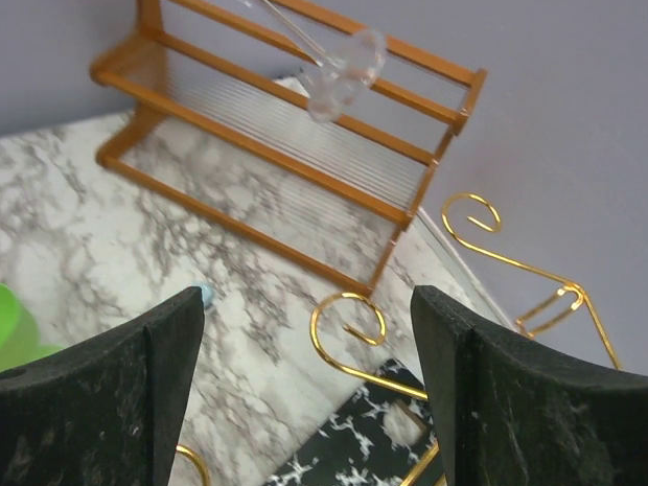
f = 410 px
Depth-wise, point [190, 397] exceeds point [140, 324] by 41 centimetres.
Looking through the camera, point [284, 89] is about 62 centimetres away.
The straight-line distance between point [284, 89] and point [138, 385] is 59 centimetres.
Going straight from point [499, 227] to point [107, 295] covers 57 centimetres.
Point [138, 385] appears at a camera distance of 9 centimetres.
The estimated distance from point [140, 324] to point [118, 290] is 53 centimetres.
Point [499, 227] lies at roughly 61 centimetres from the camera.
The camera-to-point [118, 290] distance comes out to 57 centimetres.
